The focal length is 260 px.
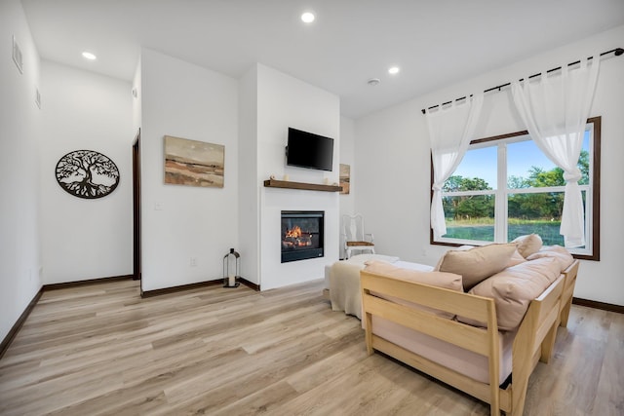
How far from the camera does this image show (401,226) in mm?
4812

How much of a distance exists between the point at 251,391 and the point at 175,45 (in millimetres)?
3731

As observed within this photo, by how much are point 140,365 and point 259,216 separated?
2.07 metres

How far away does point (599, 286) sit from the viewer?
2939 mm

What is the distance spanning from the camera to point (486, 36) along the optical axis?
2982 mm

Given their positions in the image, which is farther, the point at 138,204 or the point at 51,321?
the point at 138,204

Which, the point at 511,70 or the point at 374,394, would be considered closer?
the point at 374,394

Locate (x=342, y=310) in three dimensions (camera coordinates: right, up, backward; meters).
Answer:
(0.33, -1.11, -2.86)

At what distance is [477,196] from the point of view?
4.07 m

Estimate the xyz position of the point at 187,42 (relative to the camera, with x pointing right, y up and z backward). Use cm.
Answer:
(-149, 199, -316)

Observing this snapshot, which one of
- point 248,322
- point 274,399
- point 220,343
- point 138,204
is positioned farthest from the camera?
point 138,204

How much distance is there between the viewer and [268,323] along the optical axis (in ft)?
8.33

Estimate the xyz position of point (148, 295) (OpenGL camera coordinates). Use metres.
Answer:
(-2.02, -1.09, -3.27)

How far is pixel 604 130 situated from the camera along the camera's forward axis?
2.92 m

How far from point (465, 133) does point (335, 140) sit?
1961mm

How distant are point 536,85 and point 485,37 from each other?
1.01 metres

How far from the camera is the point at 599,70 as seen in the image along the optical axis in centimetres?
294

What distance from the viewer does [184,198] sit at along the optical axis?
3607 millimetres

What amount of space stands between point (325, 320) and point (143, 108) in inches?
130

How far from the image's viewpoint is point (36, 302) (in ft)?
10.00

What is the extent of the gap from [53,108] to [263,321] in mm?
4003

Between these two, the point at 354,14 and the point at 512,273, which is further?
the point at 354,14

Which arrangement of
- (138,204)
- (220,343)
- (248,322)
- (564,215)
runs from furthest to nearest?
1. (138,204)
2. (564,215)
3. (248,322)
4. (220,343)
